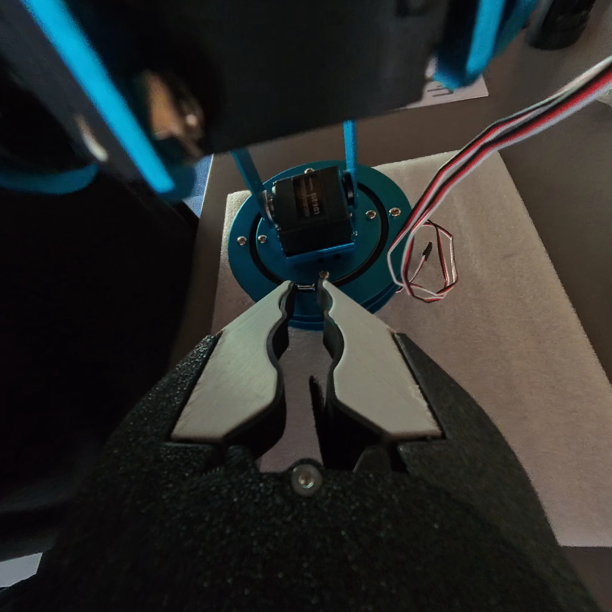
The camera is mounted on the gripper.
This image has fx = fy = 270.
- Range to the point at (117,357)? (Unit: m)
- It's roughly 0.213 metres from the lens.
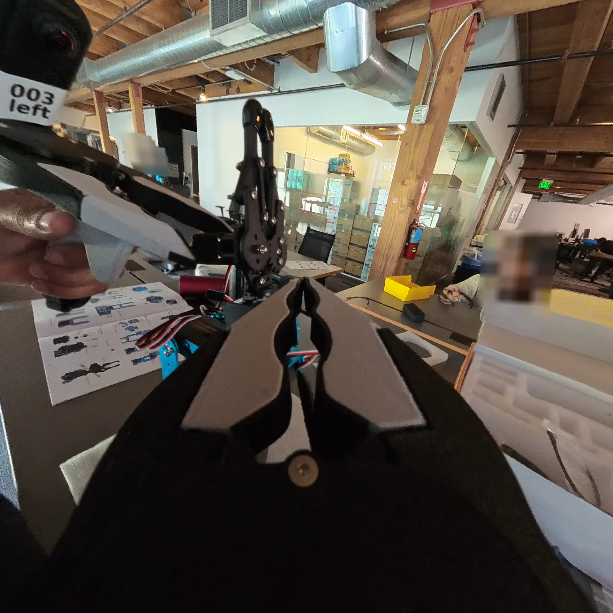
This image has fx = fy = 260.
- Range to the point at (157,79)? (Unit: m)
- It's roughly 4.687 metres from the lens.
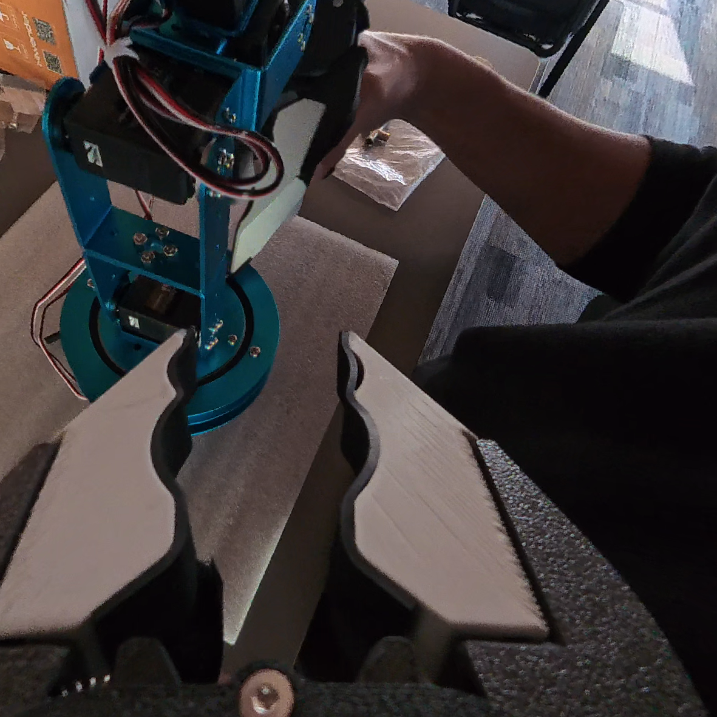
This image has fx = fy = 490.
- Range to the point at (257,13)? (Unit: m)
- It's roughly 0.179 metres from the lens.
